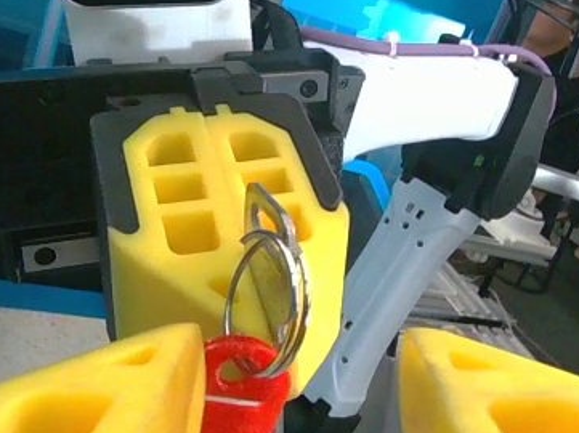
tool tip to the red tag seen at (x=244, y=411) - 0.7 inches
